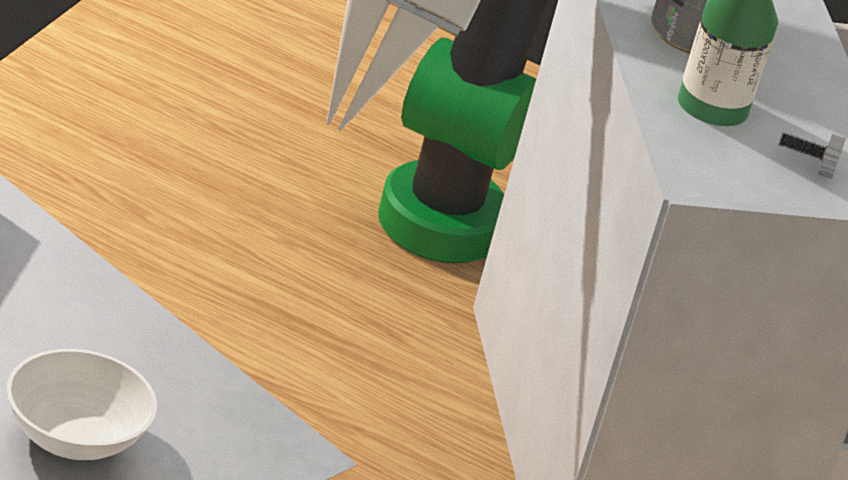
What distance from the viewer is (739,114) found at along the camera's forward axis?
7.682 ft

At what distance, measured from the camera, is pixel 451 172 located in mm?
2718

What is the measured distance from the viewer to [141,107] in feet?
9.297

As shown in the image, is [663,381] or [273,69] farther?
[273,69]

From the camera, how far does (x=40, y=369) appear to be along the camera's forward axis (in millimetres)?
2481

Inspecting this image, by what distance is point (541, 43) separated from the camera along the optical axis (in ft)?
14.298

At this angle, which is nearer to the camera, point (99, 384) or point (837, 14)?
point (99, 384)

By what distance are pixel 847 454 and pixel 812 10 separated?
0.328m

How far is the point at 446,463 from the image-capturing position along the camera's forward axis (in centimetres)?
253.8

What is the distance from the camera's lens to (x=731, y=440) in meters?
2.382

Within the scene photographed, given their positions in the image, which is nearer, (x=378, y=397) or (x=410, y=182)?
(x=378, y=397)

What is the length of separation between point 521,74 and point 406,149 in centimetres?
20.5

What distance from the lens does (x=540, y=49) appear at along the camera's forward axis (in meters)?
4.345

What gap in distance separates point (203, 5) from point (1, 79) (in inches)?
9.26

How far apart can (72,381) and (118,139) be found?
348mm

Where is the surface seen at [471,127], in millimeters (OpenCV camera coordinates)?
(37, -88, 2678)

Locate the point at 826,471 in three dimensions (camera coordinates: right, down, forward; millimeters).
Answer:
(284, 163, 2412)
